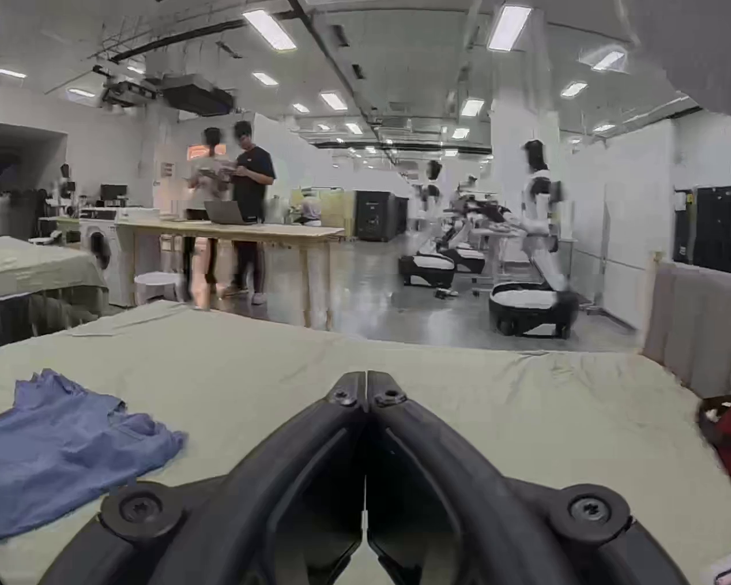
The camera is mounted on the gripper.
- the point at (431,289) distance from viewpoint: 392 centimetres
- depth of the point at (144,308): 120 centimetres
- the point at (376,273) or the point at (163,169) nearer camera: the point at (376,273)
